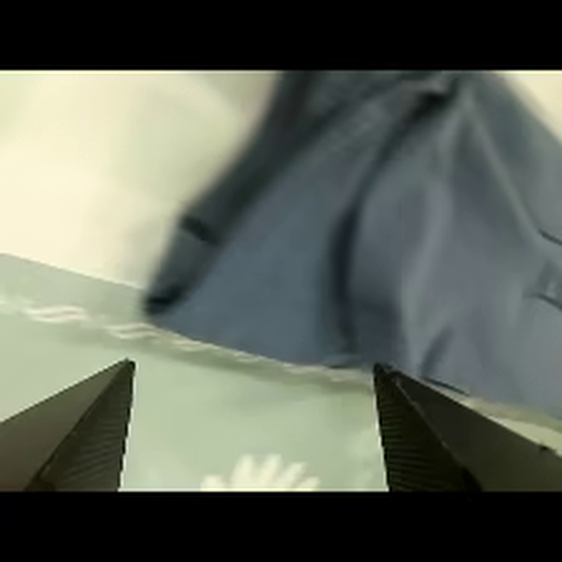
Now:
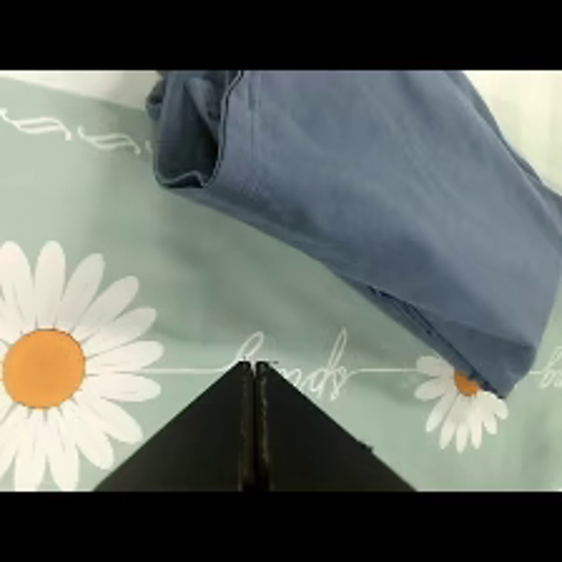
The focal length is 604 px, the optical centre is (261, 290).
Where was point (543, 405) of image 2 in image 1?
out of view
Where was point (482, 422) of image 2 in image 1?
out of view
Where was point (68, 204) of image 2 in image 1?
[296, 430]
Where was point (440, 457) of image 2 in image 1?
out of view
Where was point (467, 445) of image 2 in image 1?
out of view
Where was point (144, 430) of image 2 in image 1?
out of view
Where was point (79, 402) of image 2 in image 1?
out of view
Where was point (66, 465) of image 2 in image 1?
out of view
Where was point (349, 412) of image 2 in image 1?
out of view
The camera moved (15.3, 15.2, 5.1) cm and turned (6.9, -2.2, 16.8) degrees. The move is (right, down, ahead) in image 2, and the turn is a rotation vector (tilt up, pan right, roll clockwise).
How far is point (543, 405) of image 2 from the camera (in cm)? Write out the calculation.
In image 1: out of view, so can't triangulate
Depth by eye ≈ 51.3 cm
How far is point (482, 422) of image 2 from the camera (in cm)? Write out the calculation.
In image 1: out of view, so can't triangulate
Depth by eye ≈ 46.9 cm
